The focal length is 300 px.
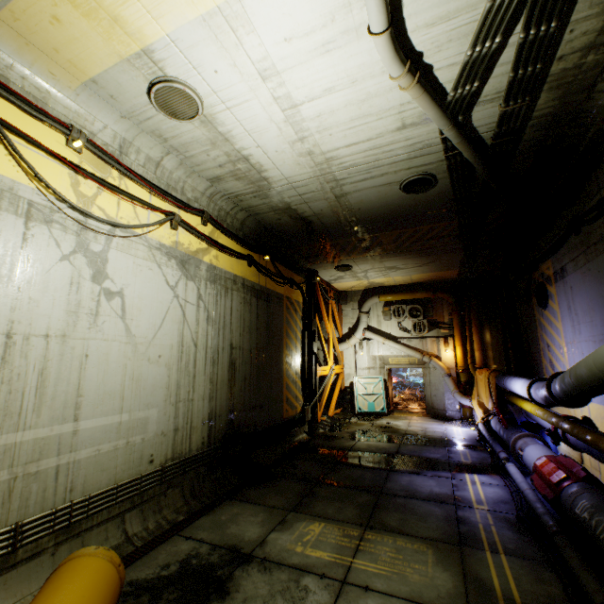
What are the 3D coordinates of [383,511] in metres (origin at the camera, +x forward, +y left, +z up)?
(5.93, -1.60, -4.12)

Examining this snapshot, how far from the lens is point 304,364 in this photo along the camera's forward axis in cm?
1247

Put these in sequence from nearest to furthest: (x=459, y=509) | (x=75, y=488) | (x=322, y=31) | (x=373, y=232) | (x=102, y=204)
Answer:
(x=322, y=31)
(x=75, y=488)
(x=102, y=204)
(x=459, y=509)
(x=373, y=232)

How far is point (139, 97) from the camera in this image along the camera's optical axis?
16.1 feet

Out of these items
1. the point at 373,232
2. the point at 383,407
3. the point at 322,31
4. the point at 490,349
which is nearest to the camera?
the point at 322,31

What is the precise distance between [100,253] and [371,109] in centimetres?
523

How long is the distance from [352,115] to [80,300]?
5480 mm

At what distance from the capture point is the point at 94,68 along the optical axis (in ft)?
14.5

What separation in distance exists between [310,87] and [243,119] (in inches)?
52.6

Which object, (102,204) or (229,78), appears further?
(102,204)

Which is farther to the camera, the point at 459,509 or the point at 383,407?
the point at 383,407

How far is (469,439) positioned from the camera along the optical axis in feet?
36.8

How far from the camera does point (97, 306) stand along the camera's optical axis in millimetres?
4984

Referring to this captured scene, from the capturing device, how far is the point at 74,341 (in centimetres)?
461

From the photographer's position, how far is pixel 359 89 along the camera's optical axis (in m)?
4.80

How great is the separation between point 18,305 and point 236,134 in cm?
444

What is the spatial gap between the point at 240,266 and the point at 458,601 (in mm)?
7940

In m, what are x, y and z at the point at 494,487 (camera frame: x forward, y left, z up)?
(7.01, -4.46, -4.30)

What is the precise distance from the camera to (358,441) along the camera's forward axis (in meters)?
11.1

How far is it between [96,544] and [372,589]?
410 centimetres

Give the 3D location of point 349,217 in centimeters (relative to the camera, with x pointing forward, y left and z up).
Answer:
(912, -144, 255)

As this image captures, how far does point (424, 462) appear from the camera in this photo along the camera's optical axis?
8711 mm

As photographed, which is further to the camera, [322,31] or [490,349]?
[490,349]
